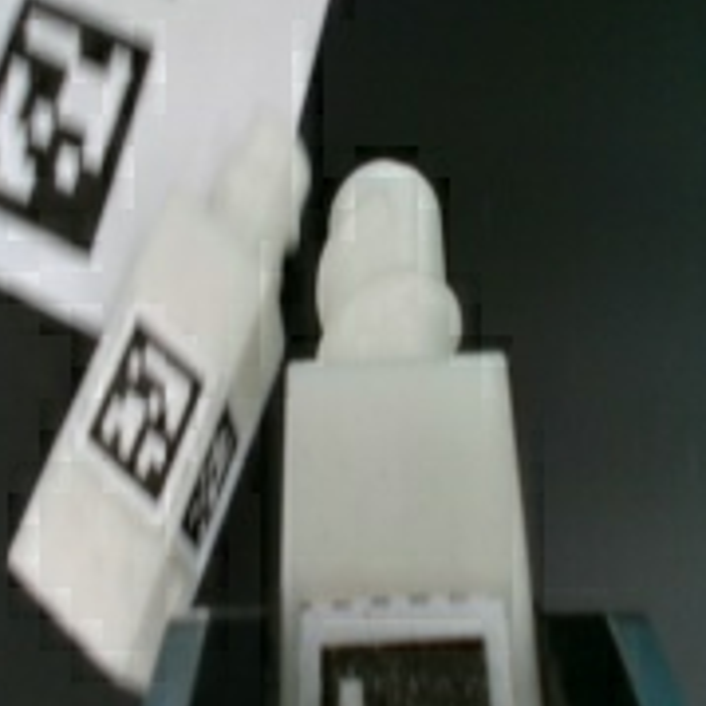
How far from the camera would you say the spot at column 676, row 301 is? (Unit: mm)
It's 177 mm away.
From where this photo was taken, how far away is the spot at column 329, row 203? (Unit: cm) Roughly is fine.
Depth: 18 cm.
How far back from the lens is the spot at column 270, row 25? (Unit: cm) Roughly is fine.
About 19 cm from the camera.
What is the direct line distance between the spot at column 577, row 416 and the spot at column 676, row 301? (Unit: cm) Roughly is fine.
Estimated: 4 cm.
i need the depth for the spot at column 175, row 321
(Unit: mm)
150 mm or so.
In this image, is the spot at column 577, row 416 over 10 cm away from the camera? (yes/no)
yes
